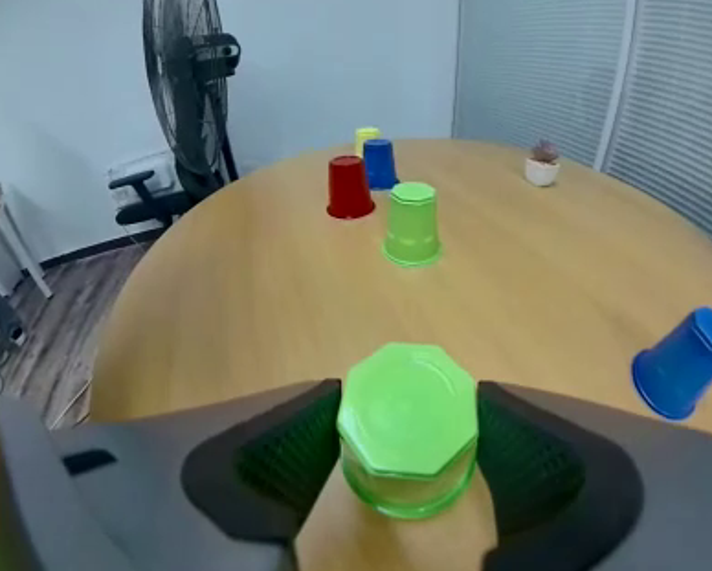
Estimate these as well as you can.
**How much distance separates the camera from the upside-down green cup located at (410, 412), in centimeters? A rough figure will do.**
Depth: 9 cm.

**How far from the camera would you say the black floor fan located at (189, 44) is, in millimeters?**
Roughly 627 mm.

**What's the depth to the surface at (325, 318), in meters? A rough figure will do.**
The surface at (325, 318) sits about 0.26 m away.

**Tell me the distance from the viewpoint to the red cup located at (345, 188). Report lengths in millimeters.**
361 mm or so.

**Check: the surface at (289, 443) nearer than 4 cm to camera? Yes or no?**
no

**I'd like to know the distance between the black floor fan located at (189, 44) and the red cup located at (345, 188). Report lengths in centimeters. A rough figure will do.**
It comes to 83 cm.

